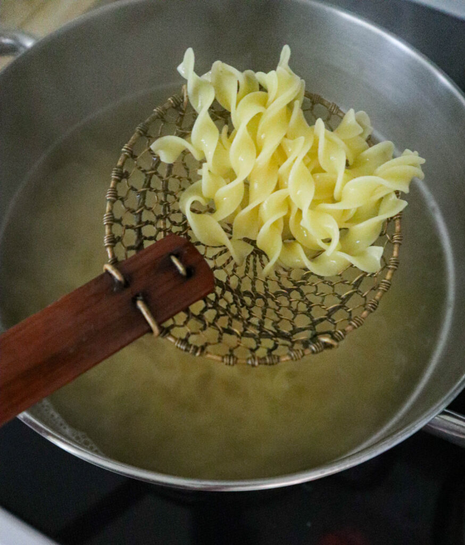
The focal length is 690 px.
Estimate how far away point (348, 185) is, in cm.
28.9
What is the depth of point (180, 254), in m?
0.253
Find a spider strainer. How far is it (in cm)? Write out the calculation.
Position in the image: (239, 289)
Endpoints: (119, 158), (339, 341)
Size in the image = √((339 - 119)² + (341 - 158)²) = 286 px
True size ≈ 13.0 cm
Distance from the camera = focal length × true size / size in the image = 690 × 13.0 / 286 = 31.4 cm
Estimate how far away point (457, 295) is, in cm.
32.9
